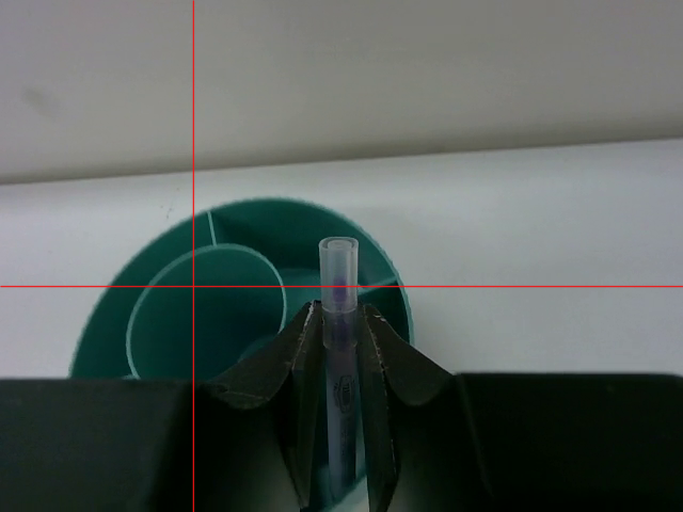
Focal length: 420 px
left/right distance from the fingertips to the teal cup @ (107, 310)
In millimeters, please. 111 left
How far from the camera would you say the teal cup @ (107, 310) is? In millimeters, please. 200
